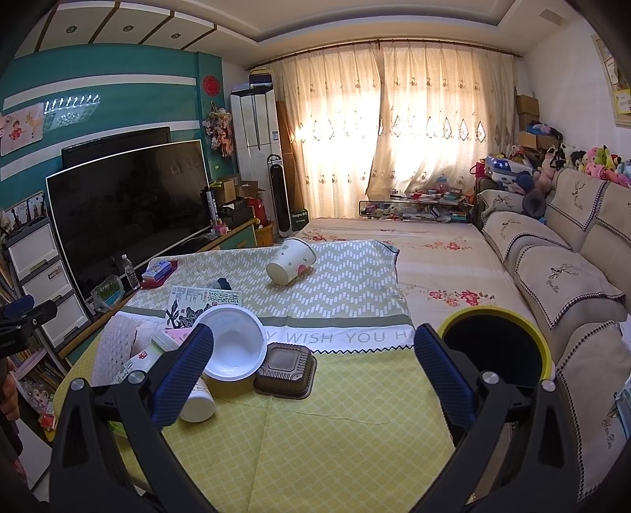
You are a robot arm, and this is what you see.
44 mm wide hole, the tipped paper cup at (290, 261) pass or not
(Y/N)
N
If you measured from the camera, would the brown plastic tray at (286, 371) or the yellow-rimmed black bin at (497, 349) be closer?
the brown plastic tray
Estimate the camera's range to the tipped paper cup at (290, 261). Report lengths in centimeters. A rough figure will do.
~46 cm
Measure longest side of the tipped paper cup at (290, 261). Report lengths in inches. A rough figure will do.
~4 in
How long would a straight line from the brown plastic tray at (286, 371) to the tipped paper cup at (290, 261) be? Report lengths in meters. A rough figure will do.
~0.24 m
